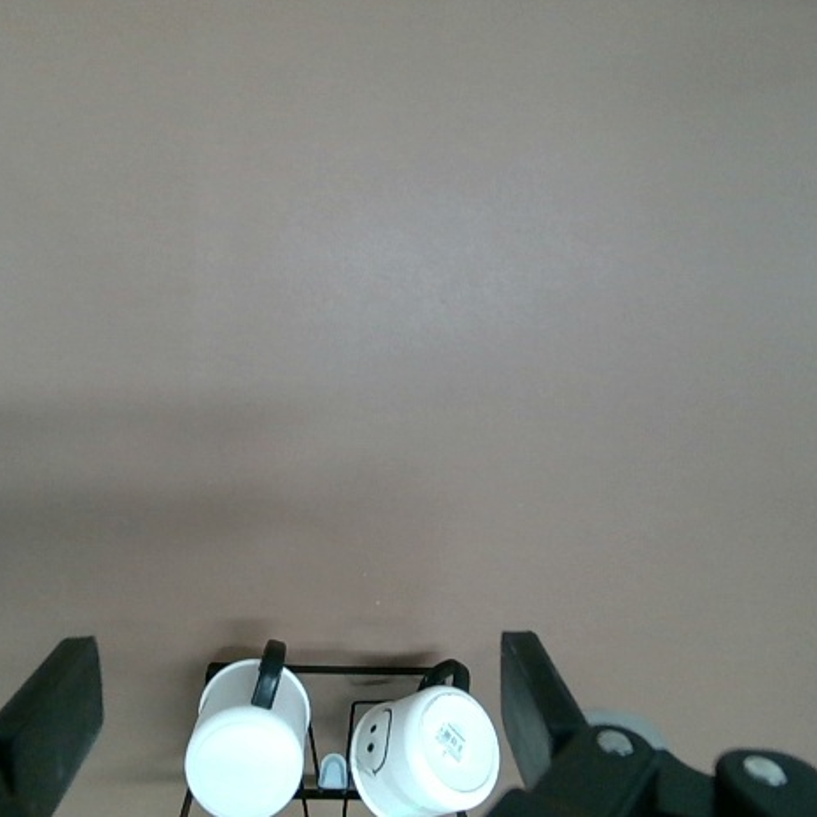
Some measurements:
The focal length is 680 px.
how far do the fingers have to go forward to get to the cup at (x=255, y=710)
about 0.297 m
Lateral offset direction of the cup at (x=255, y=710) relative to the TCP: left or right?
left
